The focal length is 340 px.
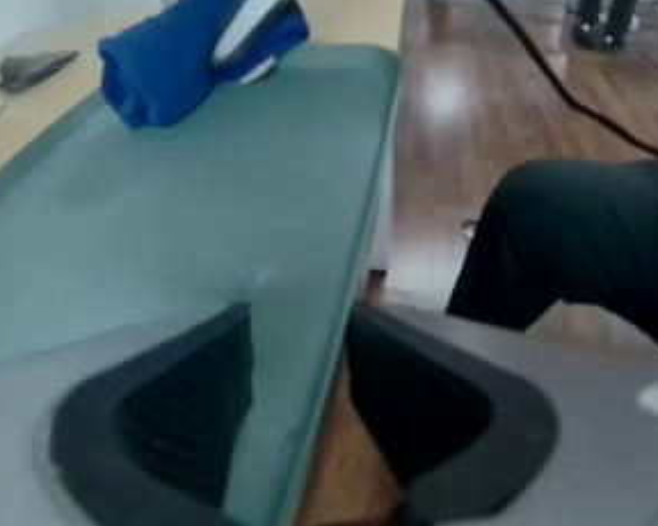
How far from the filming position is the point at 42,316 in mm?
127

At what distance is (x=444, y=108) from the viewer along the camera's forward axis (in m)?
1.233

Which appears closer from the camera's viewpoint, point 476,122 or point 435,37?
point 476,122

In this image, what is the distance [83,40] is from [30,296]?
485 millimetres

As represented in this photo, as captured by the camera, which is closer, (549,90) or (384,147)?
(384,147)

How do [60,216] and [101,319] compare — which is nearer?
[101,319]

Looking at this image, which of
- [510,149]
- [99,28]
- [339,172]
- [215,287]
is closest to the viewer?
[215,287]

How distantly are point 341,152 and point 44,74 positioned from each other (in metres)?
0.404

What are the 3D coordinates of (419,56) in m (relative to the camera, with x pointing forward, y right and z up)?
(1.474, 0.481, 0.982)

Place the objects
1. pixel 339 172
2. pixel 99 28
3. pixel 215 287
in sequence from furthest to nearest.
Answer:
pixel 99 28
pixel 339 172
pixel 215 287

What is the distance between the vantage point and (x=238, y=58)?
0.626 ft

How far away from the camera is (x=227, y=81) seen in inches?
8.16

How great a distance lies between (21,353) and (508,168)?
1.209m

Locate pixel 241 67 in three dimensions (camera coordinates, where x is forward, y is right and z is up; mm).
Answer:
(201, -59, 130)

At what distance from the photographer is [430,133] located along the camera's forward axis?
1.165 m

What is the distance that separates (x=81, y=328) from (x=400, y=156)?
1111 millimetres

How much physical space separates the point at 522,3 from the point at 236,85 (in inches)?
105.73

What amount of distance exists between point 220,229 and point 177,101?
0.318 feet

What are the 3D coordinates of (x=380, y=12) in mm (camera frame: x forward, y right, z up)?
(263, 56, 227)

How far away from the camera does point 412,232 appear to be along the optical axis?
3.155ft

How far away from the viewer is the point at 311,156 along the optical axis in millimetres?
165

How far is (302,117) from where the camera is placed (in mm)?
183

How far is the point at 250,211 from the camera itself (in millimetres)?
150
